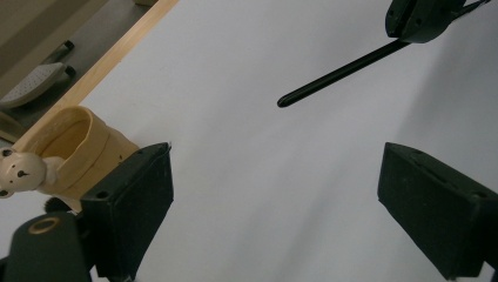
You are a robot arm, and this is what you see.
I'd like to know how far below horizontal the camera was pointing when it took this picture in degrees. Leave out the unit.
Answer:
55
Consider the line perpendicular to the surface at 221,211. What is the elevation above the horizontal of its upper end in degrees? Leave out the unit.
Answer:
90
